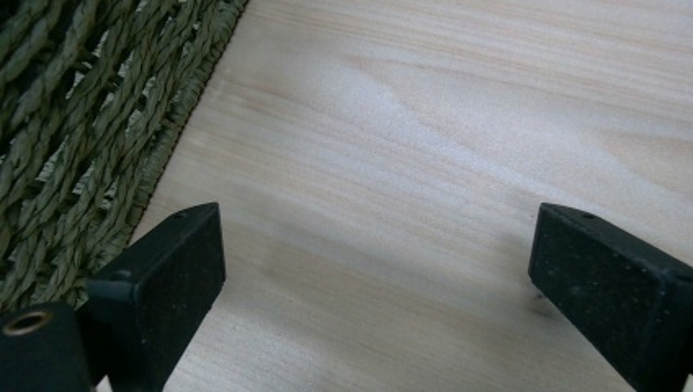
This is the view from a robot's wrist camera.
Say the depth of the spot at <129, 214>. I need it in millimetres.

About 124 millimetres

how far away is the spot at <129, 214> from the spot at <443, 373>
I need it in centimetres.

About 11.7 centimetres

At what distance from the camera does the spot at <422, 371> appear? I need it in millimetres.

About 109 millimetres

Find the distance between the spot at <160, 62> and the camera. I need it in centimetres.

About 11.6 centimetres

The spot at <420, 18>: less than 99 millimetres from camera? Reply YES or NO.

NO

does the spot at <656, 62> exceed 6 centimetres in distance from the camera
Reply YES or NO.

YES

